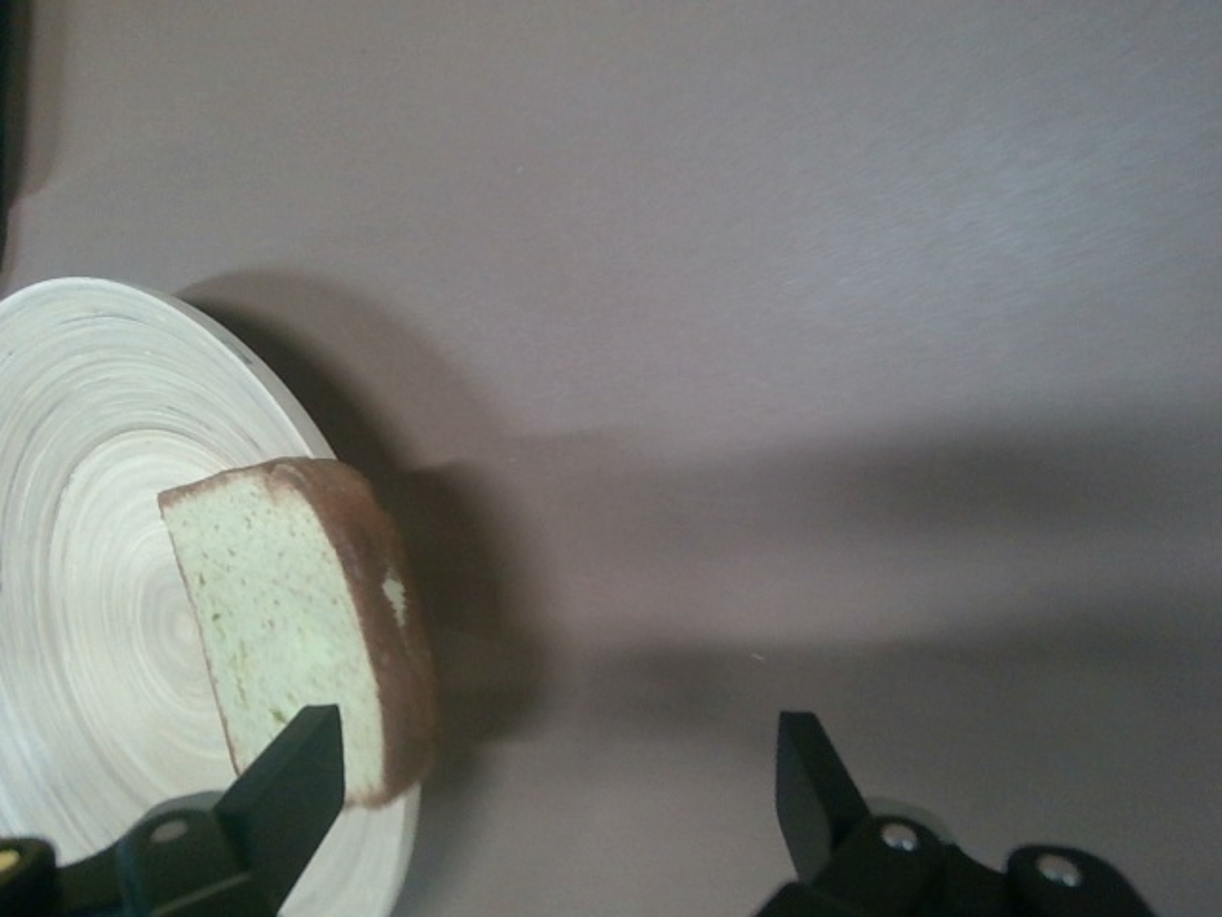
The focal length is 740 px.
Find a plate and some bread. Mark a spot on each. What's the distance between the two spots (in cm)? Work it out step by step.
Plate: pixel (134, 400), depth ≈ 29.7 cm
Bread: pixel (287, 543), depth ≈ 21.6 cm
Offset in the image plane ≈ 11.0 cm
Depth offset = 29.7 - 21.6 = 8.1 cm
Straight-line distance = √(offset in the image plane² + depth offset²) = √(11.0² + 8.1²) = 13.7 cm
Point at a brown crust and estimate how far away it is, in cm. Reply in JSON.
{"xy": [363, 533], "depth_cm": 20.1}
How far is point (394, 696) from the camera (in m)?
0.205
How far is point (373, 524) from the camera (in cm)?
20.5
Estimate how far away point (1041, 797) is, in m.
0.193
